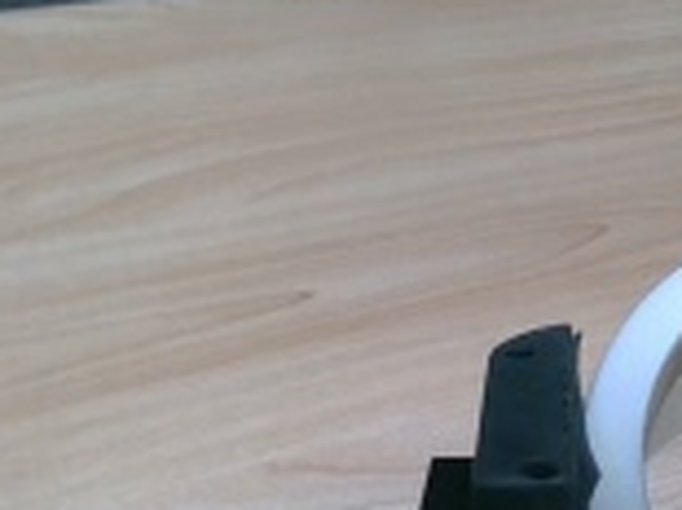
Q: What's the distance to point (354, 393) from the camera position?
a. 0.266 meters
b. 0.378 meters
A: a
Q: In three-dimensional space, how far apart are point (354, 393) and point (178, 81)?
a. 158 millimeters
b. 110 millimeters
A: a
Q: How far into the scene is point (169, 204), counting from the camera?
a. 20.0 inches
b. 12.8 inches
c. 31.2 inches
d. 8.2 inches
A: b
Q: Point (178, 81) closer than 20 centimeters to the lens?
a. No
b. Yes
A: a
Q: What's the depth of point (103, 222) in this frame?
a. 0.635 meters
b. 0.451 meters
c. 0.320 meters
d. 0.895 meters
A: c
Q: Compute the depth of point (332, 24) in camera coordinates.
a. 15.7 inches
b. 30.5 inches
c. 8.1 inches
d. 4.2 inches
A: a
